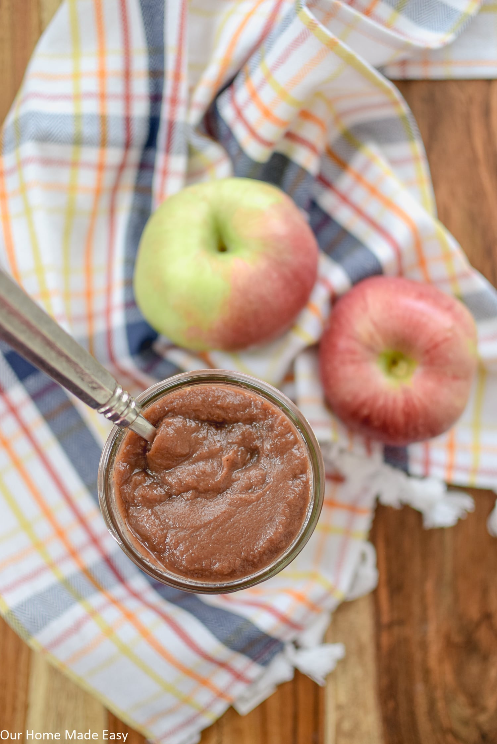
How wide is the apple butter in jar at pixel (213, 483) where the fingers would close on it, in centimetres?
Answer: 7.5 cm
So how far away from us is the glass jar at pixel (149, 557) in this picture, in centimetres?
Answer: 30.1 cm
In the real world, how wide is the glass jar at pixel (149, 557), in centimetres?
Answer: 7.8 cm
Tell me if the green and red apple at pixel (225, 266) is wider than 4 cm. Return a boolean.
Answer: true
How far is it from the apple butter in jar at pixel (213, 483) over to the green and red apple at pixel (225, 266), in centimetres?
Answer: 8.8 cm
